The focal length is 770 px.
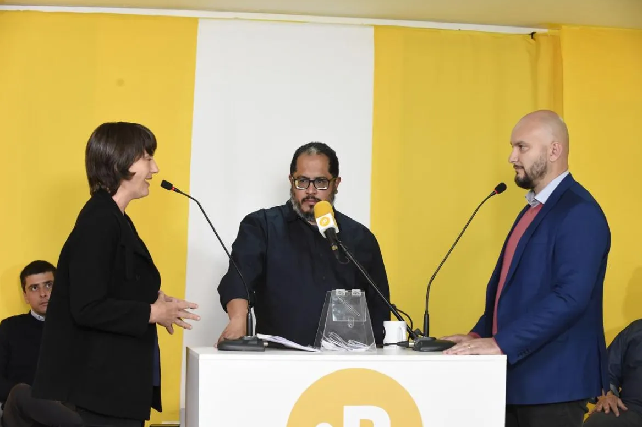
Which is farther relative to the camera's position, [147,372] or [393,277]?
[393,277]

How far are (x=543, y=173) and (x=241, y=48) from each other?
2260 millimetres

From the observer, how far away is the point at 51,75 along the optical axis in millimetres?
4384

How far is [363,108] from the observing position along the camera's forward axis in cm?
451

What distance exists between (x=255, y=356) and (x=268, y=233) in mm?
1156

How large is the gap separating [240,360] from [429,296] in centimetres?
239

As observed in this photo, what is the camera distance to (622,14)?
441 centimetres

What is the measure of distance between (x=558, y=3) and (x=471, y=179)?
43.0 inches

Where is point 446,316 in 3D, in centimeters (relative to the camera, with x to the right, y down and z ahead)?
(73, 60, 445)

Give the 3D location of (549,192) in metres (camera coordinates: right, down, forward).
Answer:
(0.83, -0.08, 2.78)

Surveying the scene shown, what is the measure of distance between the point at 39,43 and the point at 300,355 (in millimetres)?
3052

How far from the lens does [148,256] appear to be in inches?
96.3

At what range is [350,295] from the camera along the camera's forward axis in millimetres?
2390

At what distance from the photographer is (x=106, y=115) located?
4.39 meters

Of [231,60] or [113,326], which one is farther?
[231,60]

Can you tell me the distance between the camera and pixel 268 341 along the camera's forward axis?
258 cm

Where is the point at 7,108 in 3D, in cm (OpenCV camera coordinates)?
(-177, -60, 434)

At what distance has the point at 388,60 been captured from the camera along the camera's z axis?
455 centimetres

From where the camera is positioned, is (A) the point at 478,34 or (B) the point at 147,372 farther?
(A) the point at 478,34

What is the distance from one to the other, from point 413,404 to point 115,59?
9.92ft

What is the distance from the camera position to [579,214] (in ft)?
8.47
